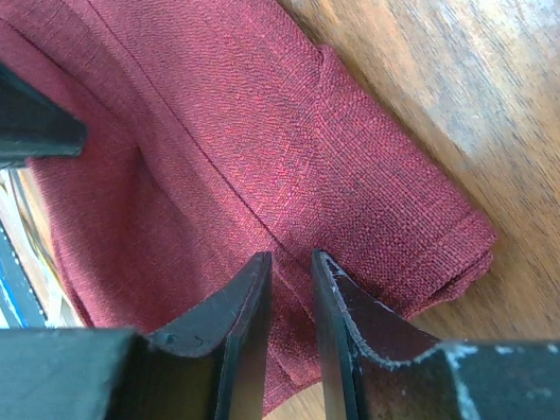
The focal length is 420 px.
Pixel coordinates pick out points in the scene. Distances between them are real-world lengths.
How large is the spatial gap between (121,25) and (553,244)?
0.175m

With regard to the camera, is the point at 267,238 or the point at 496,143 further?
the point at 267,238

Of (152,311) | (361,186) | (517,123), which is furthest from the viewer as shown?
(152,311)

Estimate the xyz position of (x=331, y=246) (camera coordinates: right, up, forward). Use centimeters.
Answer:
(1.7, -1.2, 13.5)

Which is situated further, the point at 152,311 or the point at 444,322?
the point at 152,311

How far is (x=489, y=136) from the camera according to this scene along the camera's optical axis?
0.106 metres

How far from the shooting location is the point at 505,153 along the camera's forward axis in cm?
10.5

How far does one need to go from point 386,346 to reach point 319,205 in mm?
70

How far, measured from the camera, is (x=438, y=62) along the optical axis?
0.109m

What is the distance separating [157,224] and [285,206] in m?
0.069

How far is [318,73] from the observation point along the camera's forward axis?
125 millimetres

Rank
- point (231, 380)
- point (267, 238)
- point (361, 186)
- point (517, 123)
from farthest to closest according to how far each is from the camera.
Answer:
point (267, 238), point (361, 186), point (517, 123), point (231, 380)

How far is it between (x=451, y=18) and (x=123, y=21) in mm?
130

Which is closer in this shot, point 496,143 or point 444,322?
point 496,143

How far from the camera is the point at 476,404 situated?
31 millimetres

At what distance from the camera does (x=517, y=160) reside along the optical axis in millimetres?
103

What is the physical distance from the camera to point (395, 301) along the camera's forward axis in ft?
0.398

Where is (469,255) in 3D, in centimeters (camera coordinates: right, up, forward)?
(4.9, -1.2, 10.7)

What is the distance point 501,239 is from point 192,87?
11.8 centimetres

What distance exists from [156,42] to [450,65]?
0.112 m

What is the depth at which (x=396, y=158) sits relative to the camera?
11.6cm

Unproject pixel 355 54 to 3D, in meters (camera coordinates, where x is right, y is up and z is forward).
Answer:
(0.023, 0.047, 0.124)

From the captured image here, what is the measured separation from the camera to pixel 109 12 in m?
0.175
